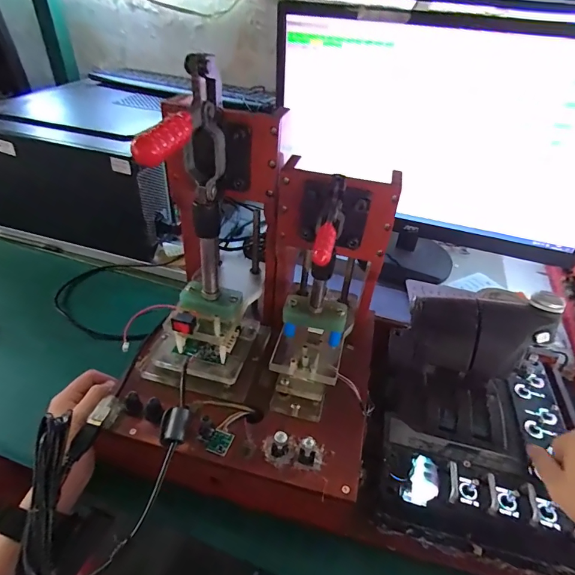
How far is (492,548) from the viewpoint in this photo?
0.335 meters

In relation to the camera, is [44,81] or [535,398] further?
[44,81]

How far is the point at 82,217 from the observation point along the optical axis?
0.884m

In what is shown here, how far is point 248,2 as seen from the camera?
751 millimetres

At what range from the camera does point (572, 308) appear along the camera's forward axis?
0.609 m

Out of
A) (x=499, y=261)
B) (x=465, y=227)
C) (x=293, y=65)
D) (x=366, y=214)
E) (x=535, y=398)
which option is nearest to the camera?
(x=366, y=214)

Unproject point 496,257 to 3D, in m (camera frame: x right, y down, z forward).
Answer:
(0.389, -0.055, 0.720)

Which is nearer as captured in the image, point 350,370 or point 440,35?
point 350,370

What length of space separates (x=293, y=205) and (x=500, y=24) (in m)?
0.390

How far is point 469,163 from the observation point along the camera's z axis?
58.9 cm

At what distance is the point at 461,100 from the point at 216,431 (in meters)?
0.536

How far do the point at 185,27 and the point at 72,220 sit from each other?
482mm

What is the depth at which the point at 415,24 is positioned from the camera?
49.6 cm

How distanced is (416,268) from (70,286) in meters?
0.576

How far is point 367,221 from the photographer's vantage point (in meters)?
0.343

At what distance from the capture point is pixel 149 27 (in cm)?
86.0

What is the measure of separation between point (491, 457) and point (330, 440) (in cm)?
15.6

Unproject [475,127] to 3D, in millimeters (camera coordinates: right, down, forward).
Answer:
(273, -231, 559)

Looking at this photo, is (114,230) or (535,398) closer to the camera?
(535,398)

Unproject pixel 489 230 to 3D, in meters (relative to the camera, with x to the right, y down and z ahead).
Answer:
(0.324, -0.091, 0.620)

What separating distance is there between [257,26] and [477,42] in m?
0.473

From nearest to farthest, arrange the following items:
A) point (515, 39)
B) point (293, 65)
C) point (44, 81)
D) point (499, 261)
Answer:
1. point (515, 39)
2. point (293, 65)
3. point (499, 261)
4. point (44, 81)

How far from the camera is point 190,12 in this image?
31.21 inches
